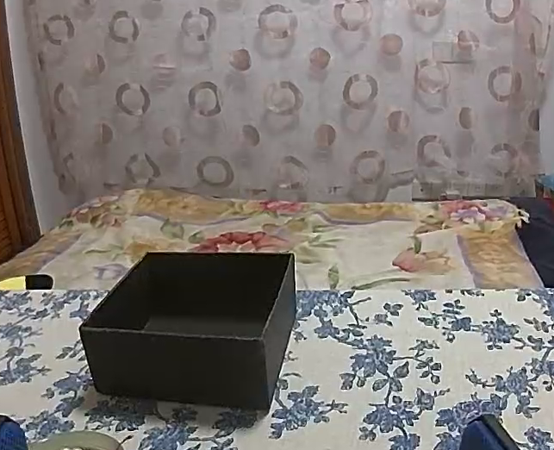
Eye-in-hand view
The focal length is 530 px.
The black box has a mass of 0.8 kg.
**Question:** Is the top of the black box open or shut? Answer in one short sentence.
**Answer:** The top of the black box is open.

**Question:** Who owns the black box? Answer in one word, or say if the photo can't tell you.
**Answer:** Unknown

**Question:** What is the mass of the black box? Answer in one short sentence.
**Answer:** The black box has a mass of 0.8 kg.

**Question:** I'd like the distance from the camera to the bed @ (291, 223). Give it in meters. Round it. Leave out the unit.
**Answer:** 1.5

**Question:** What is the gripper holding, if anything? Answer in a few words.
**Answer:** Nothing that can be seen.

